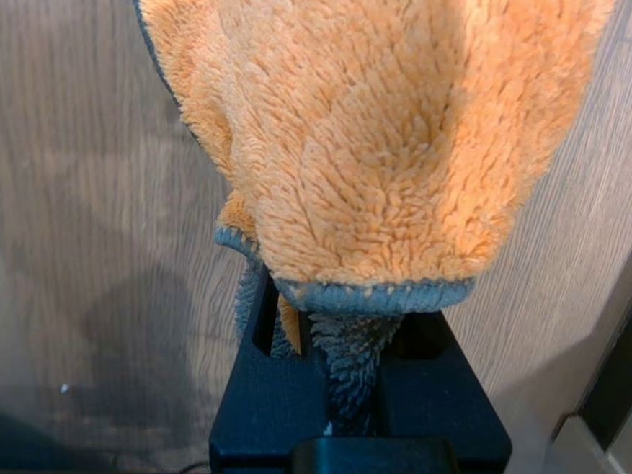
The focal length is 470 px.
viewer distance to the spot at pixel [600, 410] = 53.4 cm
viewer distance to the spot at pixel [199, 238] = 41.6 cm
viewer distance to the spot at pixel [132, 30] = 33.2 cm
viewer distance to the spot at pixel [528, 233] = 44.1 cm
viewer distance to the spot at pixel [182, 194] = 39.5 cm
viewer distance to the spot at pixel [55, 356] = 45.6 cm
